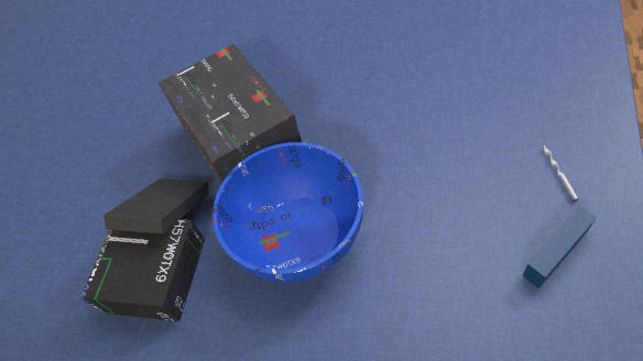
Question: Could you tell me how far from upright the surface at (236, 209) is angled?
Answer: 22 deg

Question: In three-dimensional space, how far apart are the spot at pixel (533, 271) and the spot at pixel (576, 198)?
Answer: 8.8 cm

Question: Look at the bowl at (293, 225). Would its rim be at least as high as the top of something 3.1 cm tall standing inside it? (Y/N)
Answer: Y

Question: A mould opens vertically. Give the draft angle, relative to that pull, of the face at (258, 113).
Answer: 90 deg

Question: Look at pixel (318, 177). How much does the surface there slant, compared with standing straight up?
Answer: 30 deg

